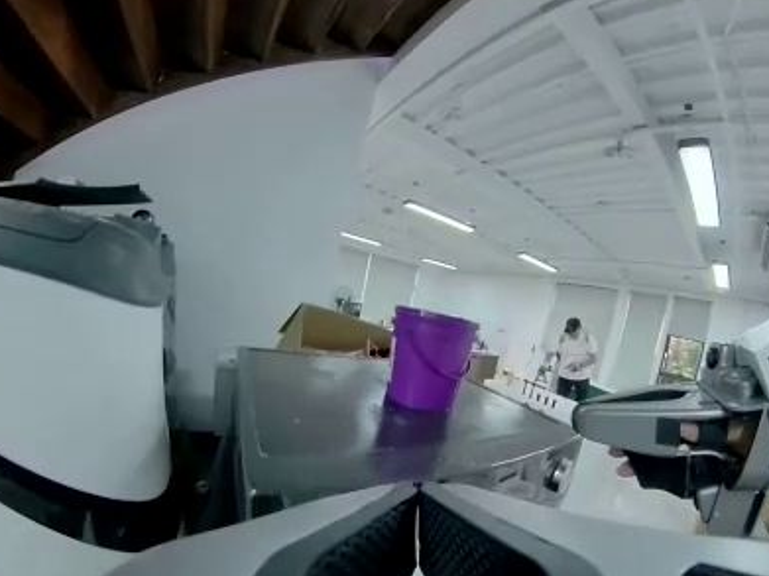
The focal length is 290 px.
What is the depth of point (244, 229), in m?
1.350
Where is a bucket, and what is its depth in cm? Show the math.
Position in the image: (427, 354)
Edge pixels: (392, 356), (465, 371)
Apparent size = sqrt((465 - 392)^2 + (371 - 356)^2) = 75 px
Actual size: about 13.3 cm
Depth = focal length * actual size / apparent size = 290 * 13.3 / 75 = 51.4 cm
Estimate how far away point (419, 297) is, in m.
7.542
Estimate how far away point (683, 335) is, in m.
4.282
